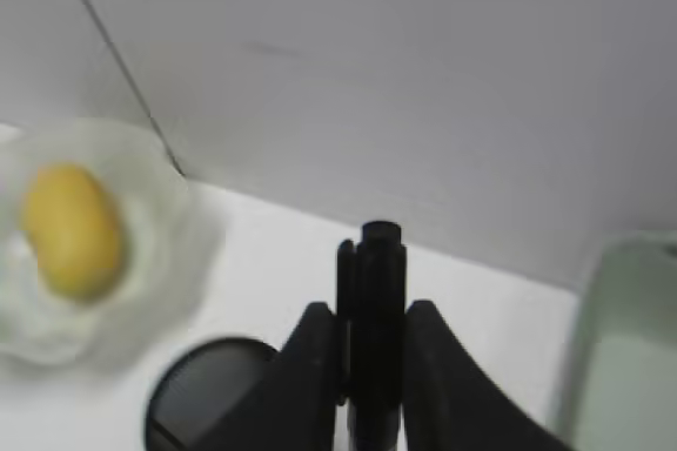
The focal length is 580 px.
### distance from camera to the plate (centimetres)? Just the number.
46

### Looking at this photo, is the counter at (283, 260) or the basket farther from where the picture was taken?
counter

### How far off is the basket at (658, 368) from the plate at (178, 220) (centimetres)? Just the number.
36

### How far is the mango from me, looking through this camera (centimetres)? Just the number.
41

